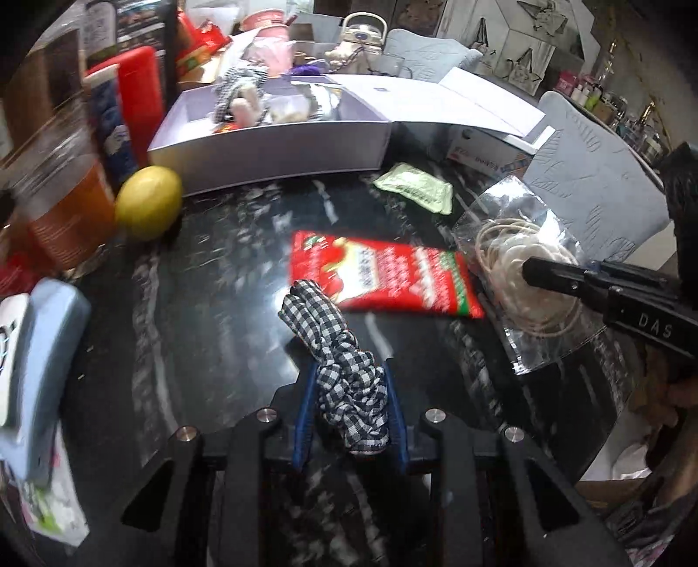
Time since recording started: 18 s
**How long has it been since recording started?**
18 seconds

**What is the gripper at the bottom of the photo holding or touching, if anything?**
It has a black-and-white checked fabric item between its jaws.

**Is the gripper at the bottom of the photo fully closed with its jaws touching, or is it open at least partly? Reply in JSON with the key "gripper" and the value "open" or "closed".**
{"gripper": "open"}

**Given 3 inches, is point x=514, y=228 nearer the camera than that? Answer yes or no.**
No

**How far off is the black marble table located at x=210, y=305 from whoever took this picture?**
Roughly 6.1 inches.

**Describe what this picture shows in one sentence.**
A gripper reaches over a cluttered dark marble-patterned table with a checked fabric item, a red packet, a small green packet, a yellow fruit and an open white box, while a second gripper is at a clear plastic bag on the right.

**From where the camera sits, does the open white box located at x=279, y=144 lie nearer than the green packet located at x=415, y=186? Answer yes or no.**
Yes

